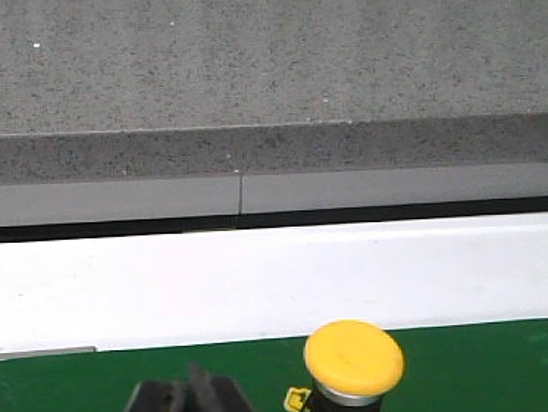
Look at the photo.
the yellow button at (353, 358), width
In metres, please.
My estimate is 0.039 metres.
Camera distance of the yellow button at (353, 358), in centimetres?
It's roughly 28.9 centimetres from the lens.
